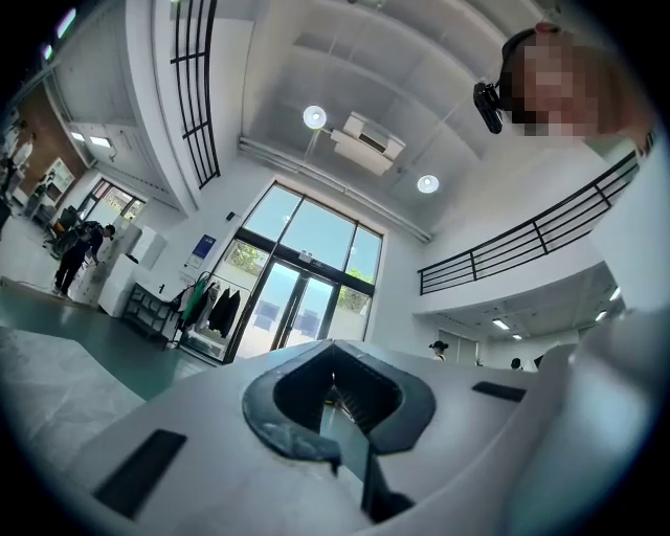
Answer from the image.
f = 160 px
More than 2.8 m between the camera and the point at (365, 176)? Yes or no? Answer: Yes.
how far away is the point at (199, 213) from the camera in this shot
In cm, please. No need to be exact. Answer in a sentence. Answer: Relative to the camera, the point at (199, 213) sits at a depth of 271 cm.
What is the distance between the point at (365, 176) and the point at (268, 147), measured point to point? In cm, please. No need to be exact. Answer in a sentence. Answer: In the real scene, the point at (365, 176) and the point at (268, 147) are separated by 292 cm, point to point.
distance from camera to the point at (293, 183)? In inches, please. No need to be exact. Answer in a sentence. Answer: From where the picture was taken, the point at (293, 183) is about 157 in away.
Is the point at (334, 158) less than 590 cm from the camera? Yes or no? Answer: Yes.
